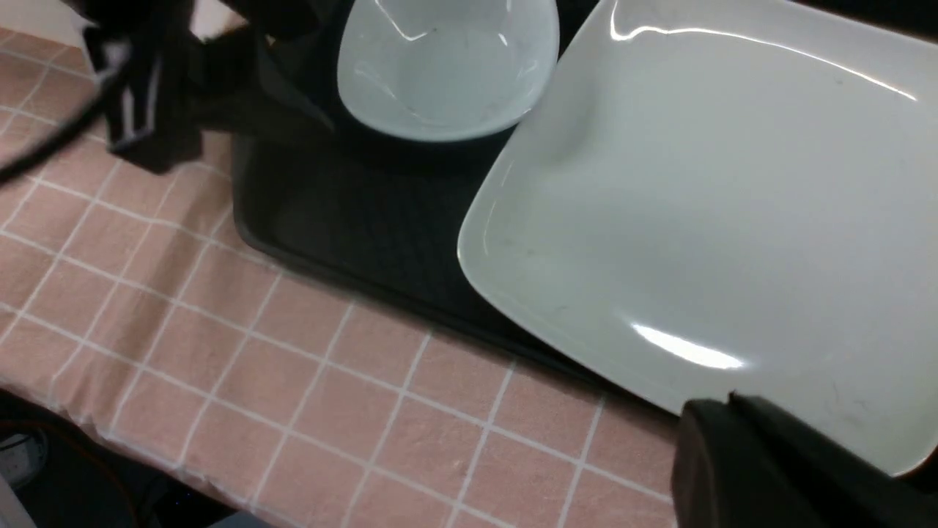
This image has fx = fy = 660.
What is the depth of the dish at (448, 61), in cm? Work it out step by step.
Physical size: about 12.6 cm
Opposite edges: (337, 70), (552, 70)
Apparent size = 552 - 337 = 215 px
Depth = focal length * physical size / apparent size = 660 * 12.6 / 215 = 38.7 cm
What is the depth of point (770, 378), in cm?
31.8
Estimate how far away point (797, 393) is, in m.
0.31
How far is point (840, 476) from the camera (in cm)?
8.5
